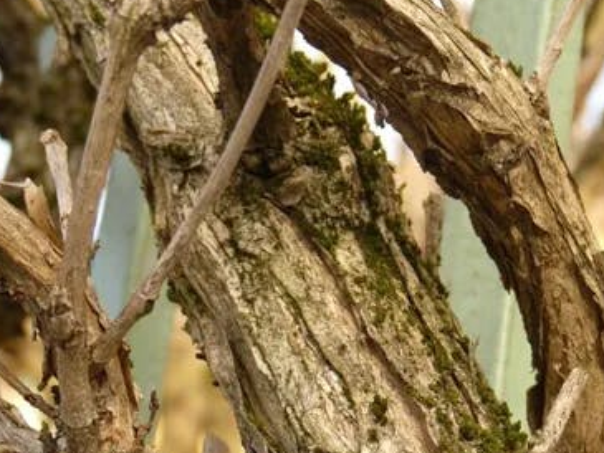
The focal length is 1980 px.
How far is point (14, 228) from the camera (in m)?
0.65
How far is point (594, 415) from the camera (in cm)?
73.7
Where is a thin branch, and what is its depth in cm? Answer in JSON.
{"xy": [58, 174], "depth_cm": 65.9}
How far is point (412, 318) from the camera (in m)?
0.71
